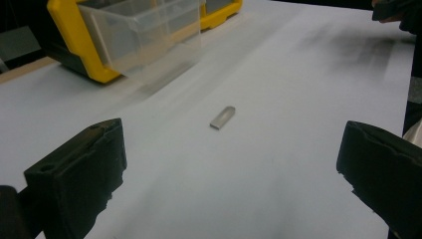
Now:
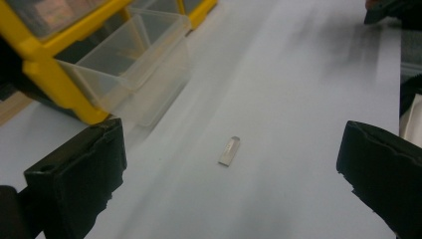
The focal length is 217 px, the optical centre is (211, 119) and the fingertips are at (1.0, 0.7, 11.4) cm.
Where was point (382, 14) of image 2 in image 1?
[390, 11]
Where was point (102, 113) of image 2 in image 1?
[109, 71]
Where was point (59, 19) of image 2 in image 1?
out of view
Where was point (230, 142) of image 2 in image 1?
[225, 111]
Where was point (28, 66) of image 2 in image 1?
[52, 2]
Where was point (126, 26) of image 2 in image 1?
out of view
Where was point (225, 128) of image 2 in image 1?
[223, 99]
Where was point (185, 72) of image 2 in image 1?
[195, 53]
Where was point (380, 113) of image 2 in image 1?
[384, 108]
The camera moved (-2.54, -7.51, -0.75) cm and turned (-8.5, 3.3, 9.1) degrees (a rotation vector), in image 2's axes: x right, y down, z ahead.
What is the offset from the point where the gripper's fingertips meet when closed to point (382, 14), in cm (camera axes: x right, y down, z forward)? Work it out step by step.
Same point in image 1: (390, 11)
Lens distortion: small
Without the rotation = (390, 11) rotated by (8.5, -3.3, -9.1) degrees = (364, -55)
Shift in y = -55 - 14 = -69 px
Pixels from centre = -55 - 119 = -174 px
Depth = (focal length * move down - pixels from centre * move ahead) / shift = (217 * (-7.51) - (-174) * (-0.75)) / (-69) = (-1629.67 - 130.5) / (-69) = -1760.17 / (-69) = 25.5 cm
Right of the camera ~ 20.4 cm
Down from the camera ~ -12.5 cm
From the fingertips = (right, down, depth) - fingertips = (20.4, -12.5, 25.5) - (1.0, 0.7, 11.4) = (19.4, -13.2, 14.1) cm
If I closed now, would that point be between the fingertips? no
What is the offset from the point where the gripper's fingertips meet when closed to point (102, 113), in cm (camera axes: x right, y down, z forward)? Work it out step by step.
Same point in image 1: (109, 71)
Lens distortion: small
Without the rotation = (109, 71) rotated by (8.5, -3.3, -9.1) degrees = (79, 53)
Shift in y = 53 - 113 = -60 px
Pixels from centre = 53 - 119 = -66 px
Depth = (focal length * move down - pixels from centre * move ahead) / shift = (217 * (-7.51) - (-66) * (-0.75)) / (-60) = (-1629.67 - 49.5) / (-60) = -1679.17 / (-60) = 28.0 cm
Right of the camera ~ -14.2 cm
Down from the camera ~ -0.9 cm
From the fingertips = (right, down, depth) - fingertips = (-14.2, -0.9, 28.0) - (1.0, 0.7, 11.4) = (-15.2, -1.6, 16.6) cm
If I closed now, would that point be between the fingertips? no
